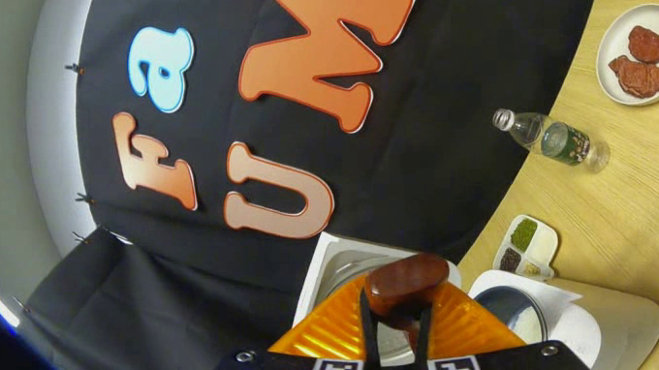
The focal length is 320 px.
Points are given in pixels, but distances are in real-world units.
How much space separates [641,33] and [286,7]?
69.3cm

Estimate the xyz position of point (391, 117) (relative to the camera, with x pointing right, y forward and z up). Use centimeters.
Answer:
(13.0, 64.0, 16.3)

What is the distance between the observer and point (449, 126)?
0.629m

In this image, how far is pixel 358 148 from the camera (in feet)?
2.262

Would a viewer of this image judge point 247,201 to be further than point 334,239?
Yes

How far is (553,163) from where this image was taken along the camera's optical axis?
0.523 m

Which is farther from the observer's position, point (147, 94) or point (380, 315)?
point (147, 94)

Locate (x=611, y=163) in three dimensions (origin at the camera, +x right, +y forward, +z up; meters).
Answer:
(0.457, 0.356, 0.019)

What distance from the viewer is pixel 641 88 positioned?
0.903 ft

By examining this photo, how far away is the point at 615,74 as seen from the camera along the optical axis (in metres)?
0.331

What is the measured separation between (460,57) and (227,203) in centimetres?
69.0

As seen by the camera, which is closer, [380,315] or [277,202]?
[380,315]

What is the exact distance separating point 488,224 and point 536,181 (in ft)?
0.685

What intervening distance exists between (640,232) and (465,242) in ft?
1.720

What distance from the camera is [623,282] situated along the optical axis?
0.275 metres

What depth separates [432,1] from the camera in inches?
19.25

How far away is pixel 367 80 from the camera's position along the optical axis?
1.983 feet

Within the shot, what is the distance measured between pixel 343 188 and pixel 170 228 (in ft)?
1.735

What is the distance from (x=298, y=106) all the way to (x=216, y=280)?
624 millimetres

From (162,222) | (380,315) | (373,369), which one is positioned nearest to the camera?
(373,369)

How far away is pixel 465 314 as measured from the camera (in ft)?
0.319

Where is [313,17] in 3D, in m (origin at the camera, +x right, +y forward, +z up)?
(-0.047, 0.546, 0.377)

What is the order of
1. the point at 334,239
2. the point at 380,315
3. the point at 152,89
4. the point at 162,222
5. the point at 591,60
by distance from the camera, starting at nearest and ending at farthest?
the point at 380,315
the point at 334,239
the point at 591,60
the point at 152,89
the point at 162,222
